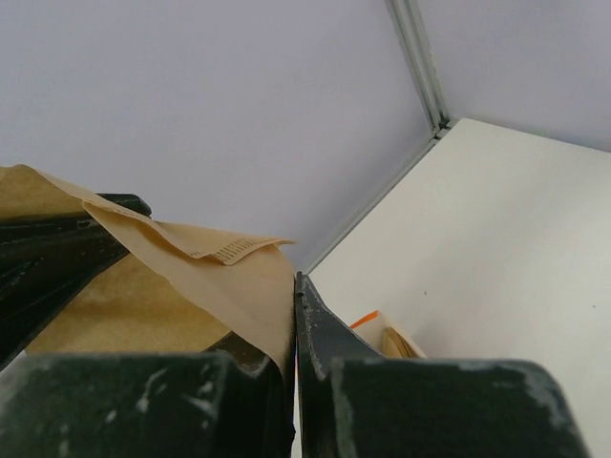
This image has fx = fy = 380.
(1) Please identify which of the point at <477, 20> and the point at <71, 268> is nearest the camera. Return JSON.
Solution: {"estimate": "point at <71, 268>"}
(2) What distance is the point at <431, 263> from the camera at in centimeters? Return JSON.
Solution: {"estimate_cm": 55.8}
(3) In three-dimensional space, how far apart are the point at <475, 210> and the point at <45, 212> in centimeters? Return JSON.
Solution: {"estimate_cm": 57.5}
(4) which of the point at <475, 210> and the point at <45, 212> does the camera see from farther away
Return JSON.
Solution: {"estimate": "point at <475, 210>"}
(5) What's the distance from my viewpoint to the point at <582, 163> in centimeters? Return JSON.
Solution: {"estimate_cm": 53.2}
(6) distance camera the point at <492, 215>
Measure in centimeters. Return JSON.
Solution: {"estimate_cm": 55.6}
